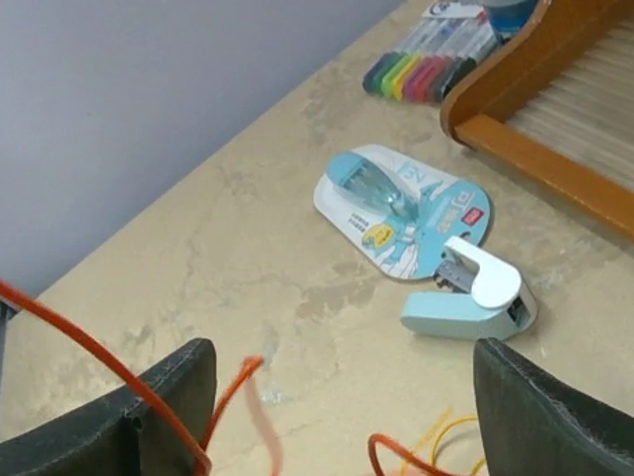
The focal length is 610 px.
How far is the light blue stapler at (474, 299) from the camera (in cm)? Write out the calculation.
True size ≈ 4.5 cm
Opposite edges: (455, 337), (497, 259)
Size in the image = √((497 - 455)² + (337 - 259)²) = 89 px
Depth = focal length · true size / size in the image = 610 · 4.5 / 89 = 30.8 cm
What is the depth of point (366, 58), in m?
0.562
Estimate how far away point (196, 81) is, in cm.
61.4
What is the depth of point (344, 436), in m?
0.325
